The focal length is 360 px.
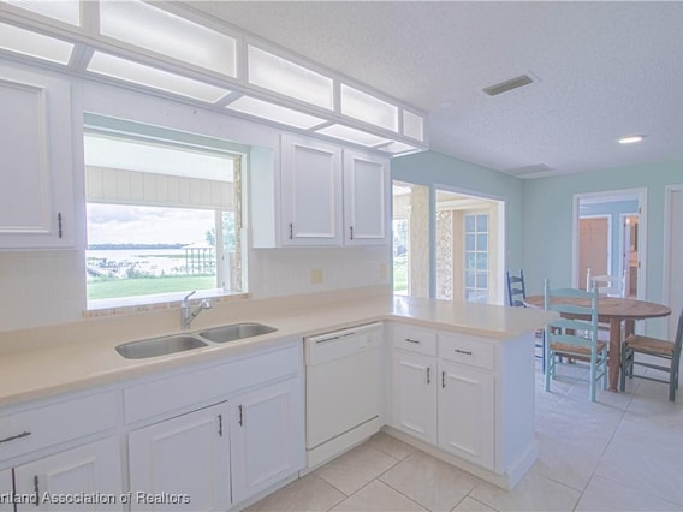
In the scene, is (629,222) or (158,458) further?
(629,222)

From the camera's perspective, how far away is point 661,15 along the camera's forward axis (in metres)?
1.57

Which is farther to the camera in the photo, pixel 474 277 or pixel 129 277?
pixel 474 277

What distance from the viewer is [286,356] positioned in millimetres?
1940

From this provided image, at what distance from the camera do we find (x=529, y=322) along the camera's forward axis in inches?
80.2

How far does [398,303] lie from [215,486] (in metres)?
1.70

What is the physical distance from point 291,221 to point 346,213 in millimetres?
489

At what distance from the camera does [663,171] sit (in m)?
4.36

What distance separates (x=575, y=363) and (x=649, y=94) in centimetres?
268

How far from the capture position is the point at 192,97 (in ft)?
6.54

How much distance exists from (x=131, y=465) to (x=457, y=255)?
535cm

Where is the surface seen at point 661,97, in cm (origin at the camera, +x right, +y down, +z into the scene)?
(227, -112, 246)

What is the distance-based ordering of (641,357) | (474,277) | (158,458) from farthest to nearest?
(474,277)
(641,357)
(158,458)

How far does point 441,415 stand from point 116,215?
3.40 m

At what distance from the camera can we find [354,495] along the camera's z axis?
192 cm

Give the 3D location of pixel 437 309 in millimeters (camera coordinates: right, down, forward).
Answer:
(676, 377, 2511)

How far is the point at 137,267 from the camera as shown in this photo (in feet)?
10.8

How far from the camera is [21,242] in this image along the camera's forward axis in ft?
4.94

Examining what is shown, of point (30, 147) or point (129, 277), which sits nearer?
point (30, 147)

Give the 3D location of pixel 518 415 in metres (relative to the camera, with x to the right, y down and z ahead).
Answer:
(1.02, 0.92, 2.03)

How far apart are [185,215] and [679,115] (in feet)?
15.4

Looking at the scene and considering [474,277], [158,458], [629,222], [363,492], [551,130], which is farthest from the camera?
[629,222]

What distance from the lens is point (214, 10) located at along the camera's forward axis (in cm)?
164
